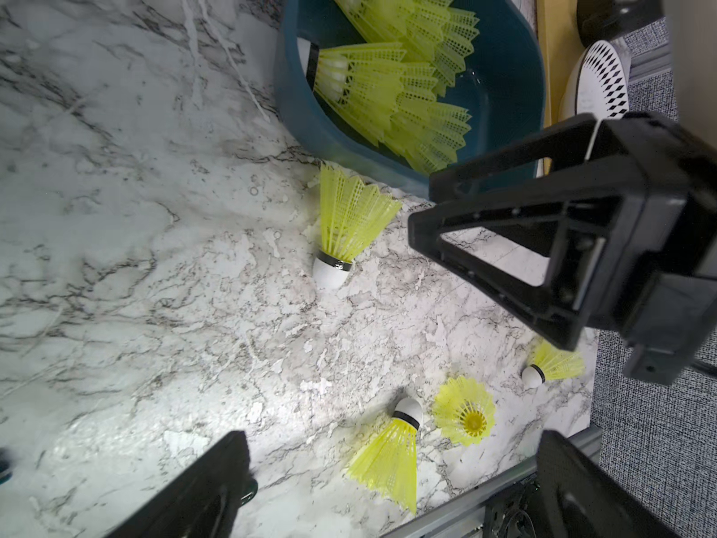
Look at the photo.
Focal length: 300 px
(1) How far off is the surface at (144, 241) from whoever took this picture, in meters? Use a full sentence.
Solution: The camera sees the surface at (144, 241) at a depth of 0.182 meters.
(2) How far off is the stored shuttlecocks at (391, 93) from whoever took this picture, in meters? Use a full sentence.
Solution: The camera sees the stored shuttlecocks at (391, 93) at a depth of 0.207 meters.
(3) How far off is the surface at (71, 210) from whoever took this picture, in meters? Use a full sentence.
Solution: The camera sees the surface at (71, 210) at a depth of 0.167 meters.
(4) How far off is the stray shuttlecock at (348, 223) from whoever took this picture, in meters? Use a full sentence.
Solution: The camera sees the stray shuttlecock at (348, 223) at a depth of 0.203 meters.
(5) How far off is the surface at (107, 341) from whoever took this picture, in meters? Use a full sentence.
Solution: The camera sees the surface at (107, 341) at a depth of 0.176 meters.
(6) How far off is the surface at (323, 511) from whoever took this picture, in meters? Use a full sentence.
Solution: The camera sees the surface at (323, 511) at a depth of 0.251 meters.
